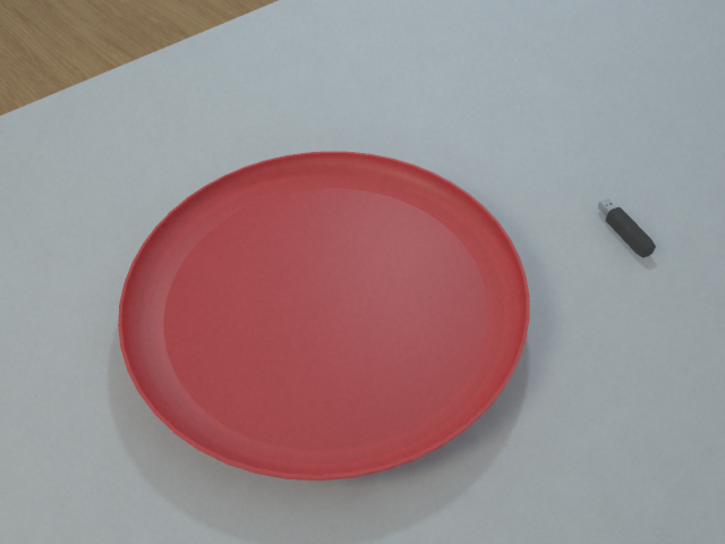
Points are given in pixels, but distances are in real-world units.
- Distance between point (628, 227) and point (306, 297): 23 cm
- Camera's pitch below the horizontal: 50 deg
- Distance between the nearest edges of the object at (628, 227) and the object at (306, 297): 9 cm
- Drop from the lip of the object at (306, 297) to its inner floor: 2 cm
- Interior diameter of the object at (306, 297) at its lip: 25 cm
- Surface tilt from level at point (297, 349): 0 deg
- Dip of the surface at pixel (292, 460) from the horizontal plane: 25 deg
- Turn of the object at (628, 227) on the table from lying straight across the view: 68 deg
